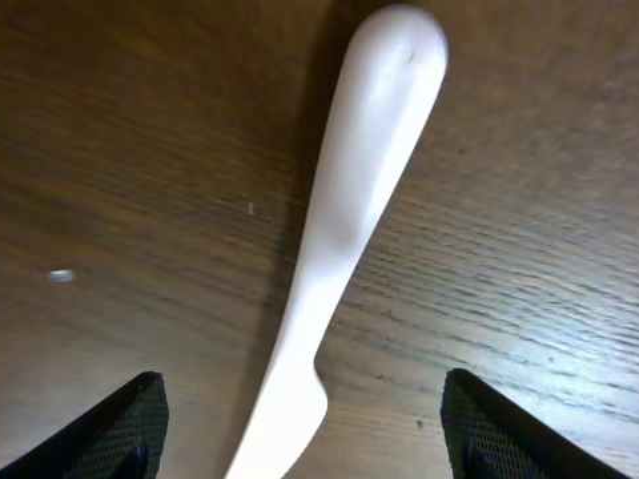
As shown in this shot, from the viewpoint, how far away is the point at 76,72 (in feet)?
0.32

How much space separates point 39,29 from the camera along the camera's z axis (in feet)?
0.31

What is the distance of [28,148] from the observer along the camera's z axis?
10.5 cm

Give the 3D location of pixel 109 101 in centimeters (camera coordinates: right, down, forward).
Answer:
(-5.0, -3.3, 10.1)

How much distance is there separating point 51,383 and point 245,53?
118 millimetres

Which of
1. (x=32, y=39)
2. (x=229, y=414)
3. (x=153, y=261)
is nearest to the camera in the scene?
(x=32, y=39)

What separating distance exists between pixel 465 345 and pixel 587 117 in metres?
0.07

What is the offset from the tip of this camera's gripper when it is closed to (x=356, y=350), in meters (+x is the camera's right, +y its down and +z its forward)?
(0.015, 0.000, 0.036)

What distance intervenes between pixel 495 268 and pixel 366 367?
49mm

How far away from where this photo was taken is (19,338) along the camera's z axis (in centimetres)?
12.8

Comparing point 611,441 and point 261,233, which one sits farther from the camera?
point 611,441

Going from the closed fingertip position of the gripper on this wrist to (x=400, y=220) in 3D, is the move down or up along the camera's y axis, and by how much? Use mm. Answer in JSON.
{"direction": "up", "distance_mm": 39}

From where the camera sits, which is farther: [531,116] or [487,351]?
[487,351]

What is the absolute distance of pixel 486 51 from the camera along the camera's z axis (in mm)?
98

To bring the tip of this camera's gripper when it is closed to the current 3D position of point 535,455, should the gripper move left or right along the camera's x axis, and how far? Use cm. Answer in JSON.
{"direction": "right", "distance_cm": 3.4}

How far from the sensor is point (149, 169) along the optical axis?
0.352ft

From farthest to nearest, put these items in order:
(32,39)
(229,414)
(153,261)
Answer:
1. (229,414)
2. (153,261)
3. (32,39)

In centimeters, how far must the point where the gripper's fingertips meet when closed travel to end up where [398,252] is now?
4.6

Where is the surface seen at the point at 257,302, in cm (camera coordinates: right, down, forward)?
(-1.8, 1.8, 12.4)

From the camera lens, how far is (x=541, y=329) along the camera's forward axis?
0.13 metres

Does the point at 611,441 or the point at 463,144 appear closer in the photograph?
the point at 463,144

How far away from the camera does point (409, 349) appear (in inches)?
5.18

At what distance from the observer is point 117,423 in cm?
7.1

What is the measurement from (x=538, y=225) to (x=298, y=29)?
7.9cm

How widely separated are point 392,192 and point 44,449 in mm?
86

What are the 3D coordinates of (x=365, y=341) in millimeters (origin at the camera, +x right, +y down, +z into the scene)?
(14, 31, 130)
